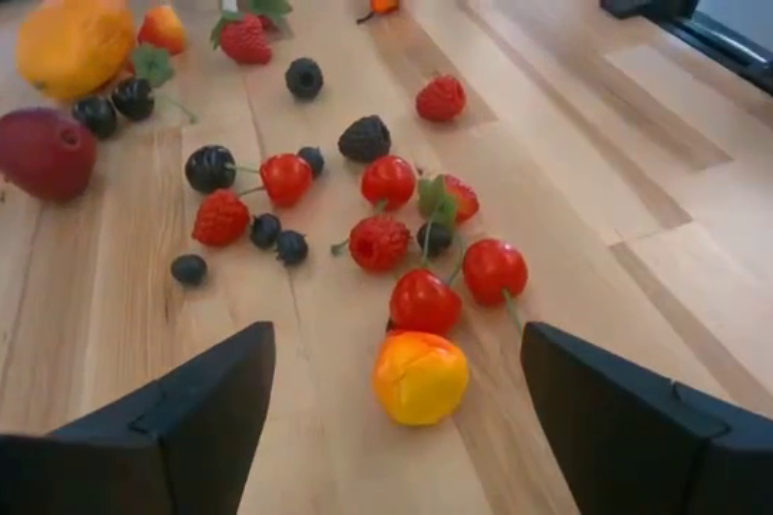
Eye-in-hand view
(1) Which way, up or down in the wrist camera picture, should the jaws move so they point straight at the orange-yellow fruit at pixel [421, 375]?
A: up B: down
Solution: B
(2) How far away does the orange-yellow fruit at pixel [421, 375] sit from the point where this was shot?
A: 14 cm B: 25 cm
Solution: A
